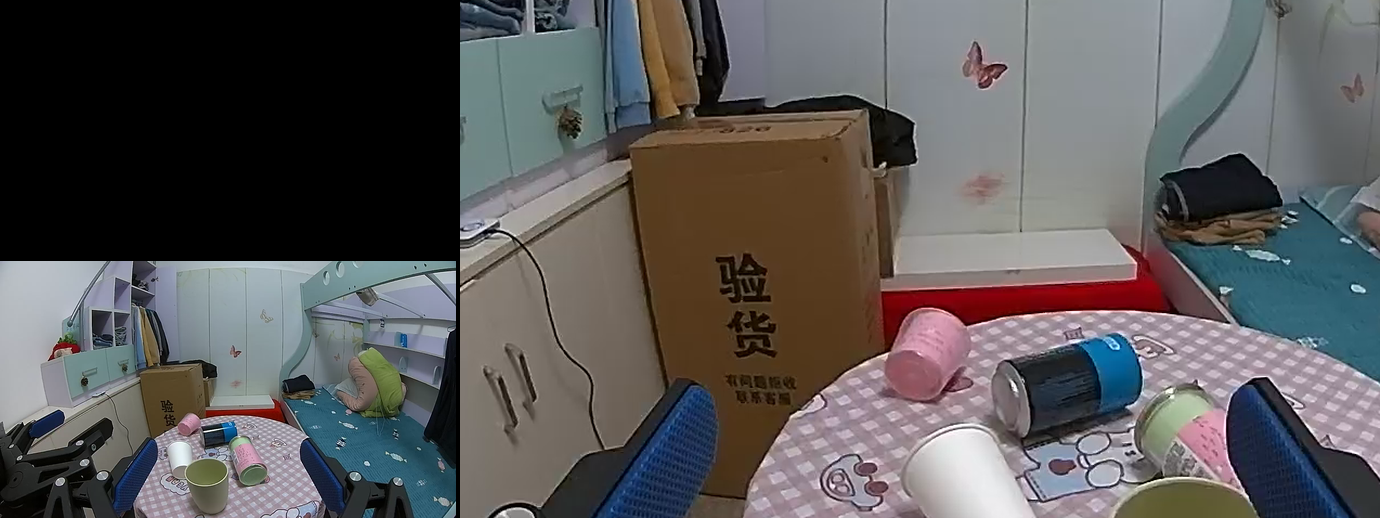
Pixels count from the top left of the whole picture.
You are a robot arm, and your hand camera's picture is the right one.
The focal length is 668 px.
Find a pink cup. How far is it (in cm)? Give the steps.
Location: (927, 353)
Edges: (906, 399), (947, 312)
Span in the image = √((947 - 906)² + (399 - 312)²) = 96 px
Real span ≈ 8.8 cm
Distance = focal length · real span / span in the image = 668 · 8.8 / 96 = 61.2 cm
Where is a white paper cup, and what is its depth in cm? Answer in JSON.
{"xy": [971, 494], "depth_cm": 37.7}
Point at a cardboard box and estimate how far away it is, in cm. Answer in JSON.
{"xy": [755, 280], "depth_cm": 123.2}
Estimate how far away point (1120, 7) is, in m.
1.849
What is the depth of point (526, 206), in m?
0.958
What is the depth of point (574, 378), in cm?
93.7
